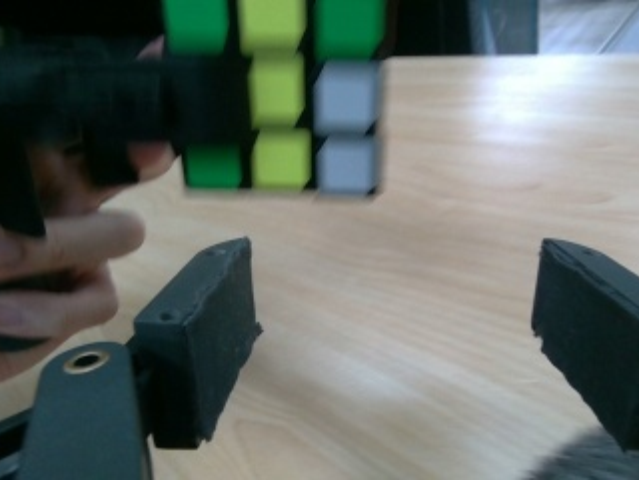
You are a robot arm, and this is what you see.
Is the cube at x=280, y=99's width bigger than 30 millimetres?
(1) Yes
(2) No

(2) No

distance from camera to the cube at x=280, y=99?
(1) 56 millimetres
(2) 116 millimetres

(2) 116 millimetres

